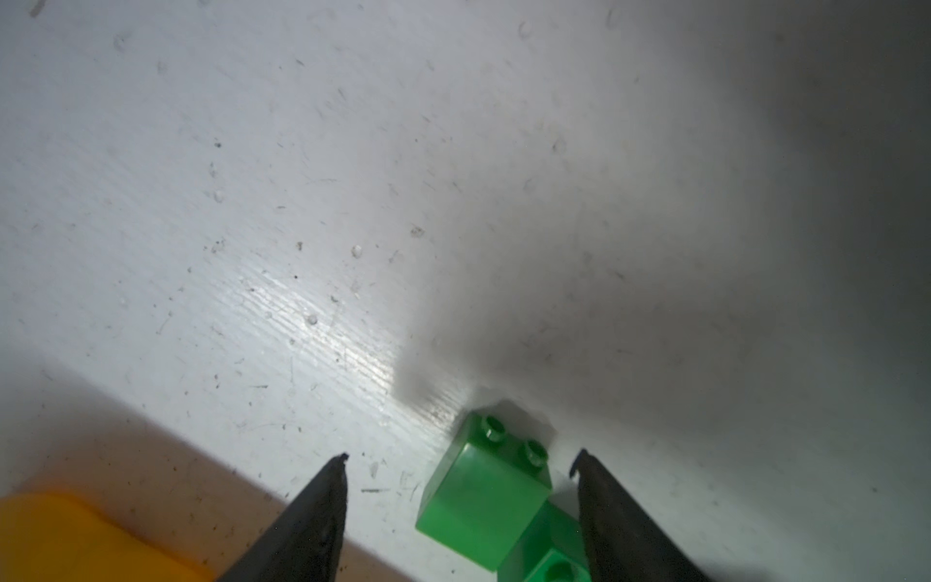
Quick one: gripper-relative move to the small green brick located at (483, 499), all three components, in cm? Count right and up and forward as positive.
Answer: (0.7, -1.9, 0.4)
